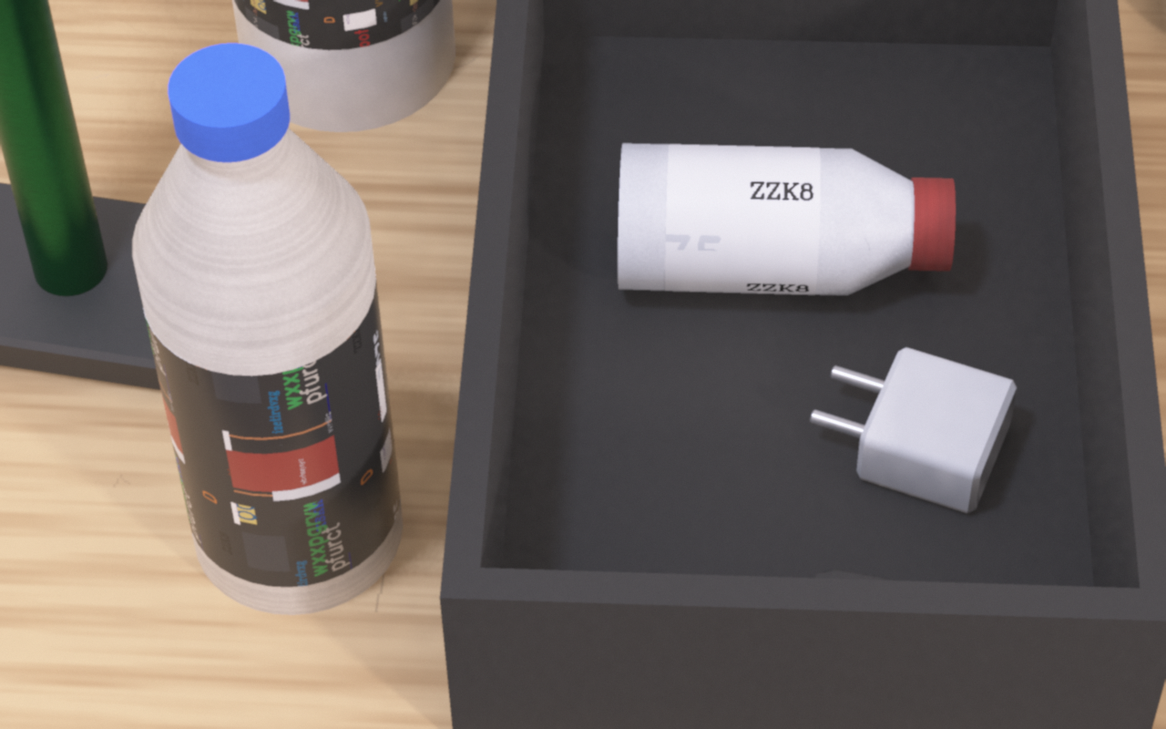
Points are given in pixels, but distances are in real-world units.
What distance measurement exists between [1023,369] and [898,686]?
15.4 centimetres

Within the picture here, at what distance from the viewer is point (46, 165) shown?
859mm

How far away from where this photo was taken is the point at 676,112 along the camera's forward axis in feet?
3.19

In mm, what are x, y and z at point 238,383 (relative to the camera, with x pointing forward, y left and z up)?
(758, 93, -5)

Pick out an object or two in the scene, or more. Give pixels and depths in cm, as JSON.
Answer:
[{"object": "bottle", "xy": [774, 220], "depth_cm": 88.4}]

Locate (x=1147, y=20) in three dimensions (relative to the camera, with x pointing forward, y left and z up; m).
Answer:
(1.000, -0.202, 0.123)

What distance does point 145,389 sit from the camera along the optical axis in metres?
0.90

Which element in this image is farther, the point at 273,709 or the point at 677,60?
the point at 677,60

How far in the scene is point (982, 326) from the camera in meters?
0.91

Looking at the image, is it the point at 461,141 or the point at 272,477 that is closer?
the point at 272,477

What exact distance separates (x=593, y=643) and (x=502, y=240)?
0.443 feet

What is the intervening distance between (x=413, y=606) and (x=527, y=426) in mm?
74

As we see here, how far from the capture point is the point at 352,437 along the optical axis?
794 millimetres

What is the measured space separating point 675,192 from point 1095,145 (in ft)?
0.43

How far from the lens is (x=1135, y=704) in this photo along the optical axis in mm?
784

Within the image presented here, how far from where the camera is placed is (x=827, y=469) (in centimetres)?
87.4

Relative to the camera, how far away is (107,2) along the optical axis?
1014mm

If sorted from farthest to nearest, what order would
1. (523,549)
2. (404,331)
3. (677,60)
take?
1. (677,60)
2. (404,331)
3. (523,549)
